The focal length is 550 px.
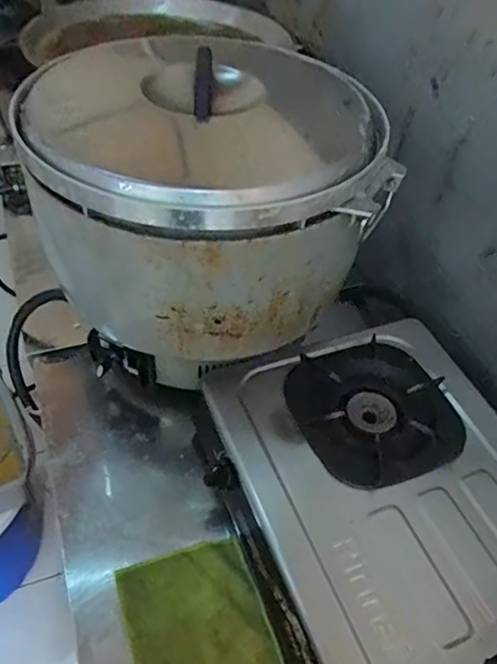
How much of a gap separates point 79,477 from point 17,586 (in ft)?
2.705

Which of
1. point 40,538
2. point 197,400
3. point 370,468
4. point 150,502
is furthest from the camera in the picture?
point 40,538

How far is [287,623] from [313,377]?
1.053ft

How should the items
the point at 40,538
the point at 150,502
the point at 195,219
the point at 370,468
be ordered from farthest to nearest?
the point at 40,538 > the point at 150,502 > the point at 370,468 > the point at 195,219

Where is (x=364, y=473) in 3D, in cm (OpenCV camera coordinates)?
(14.6, 17.8, 68.6)

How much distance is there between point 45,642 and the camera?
4.418ft

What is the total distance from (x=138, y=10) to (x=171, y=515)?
106.6 centimetres

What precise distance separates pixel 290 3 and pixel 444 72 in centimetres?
62.2

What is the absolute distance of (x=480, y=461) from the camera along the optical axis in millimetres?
715

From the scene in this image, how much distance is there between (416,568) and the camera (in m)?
0.604

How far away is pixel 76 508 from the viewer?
2.448 feet

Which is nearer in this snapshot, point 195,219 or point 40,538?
point 195,219

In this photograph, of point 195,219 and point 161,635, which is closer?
point 195,219

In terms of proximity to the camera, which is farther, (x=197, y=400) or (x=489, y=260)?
(x=197, y=400)

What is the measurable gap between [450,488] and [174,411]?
1.491ft

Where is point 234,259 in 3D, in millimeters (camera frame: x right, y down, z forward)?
(-15, -80, 609)

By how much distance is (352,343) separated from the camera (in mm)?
829

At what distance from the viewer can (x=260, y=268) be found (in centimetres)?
62.4

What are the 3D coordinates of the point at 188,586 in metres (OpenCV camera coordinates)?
(-0.075, 0.316, 0.674)

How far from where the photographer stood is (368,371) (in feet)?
2.598

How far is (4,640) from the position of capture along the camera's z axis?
4.416 ft

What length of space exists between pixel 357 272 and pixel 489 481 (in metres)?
0.542

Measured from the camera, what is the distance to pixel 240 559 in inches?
27.38
